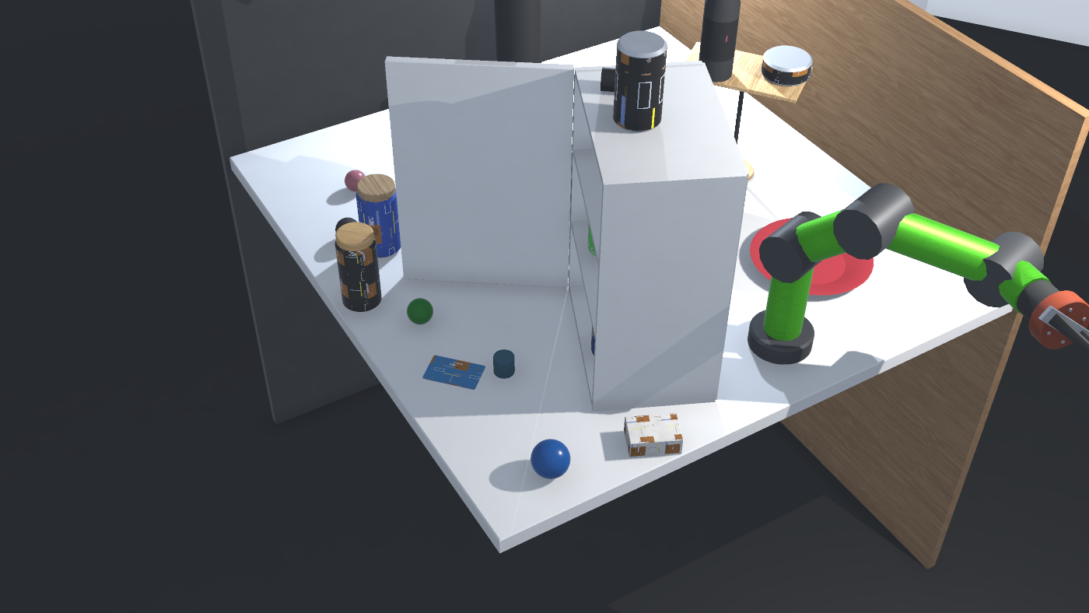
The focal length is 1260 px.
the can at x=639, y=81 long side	0.13 m
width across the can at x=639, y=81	0.06 m
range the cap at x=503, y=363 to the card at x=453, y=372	0.08 m
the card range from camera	1.96 m
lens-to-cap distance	1.93 m
